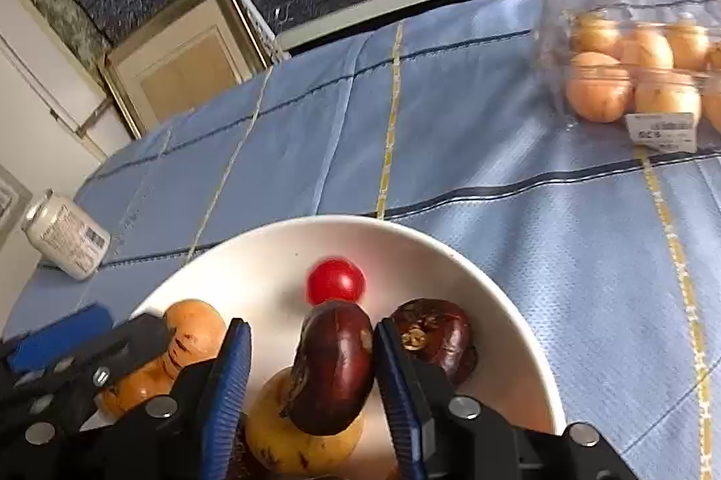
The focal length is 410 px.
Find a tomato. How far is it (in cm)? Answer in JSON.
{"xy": [334, 281], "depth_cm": 18.0}
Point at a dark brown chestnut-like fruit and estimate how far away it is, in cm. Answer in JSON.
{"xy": [332, 376], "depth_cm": 10.5}
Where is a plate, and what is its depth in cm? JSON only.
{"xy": [499, 300], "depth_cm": 12.9}
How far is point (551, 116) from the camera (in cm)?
20.8
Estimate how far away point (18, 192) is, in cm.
116.1
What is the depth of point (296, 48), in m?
1.221
